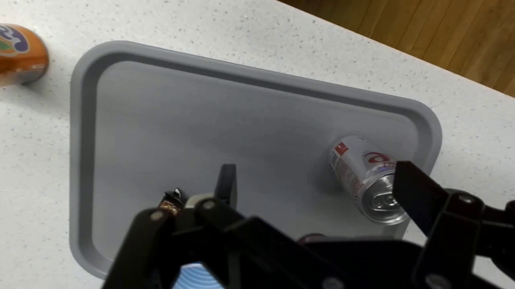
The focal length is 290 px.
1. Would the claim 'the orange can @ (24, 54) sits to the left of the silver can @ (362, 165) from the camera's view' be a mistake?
no
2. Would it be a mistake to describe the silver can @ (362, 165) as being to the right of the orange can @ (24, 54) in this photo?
no
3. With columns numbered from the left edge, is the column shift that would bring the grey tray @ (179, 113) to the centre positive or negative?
positive
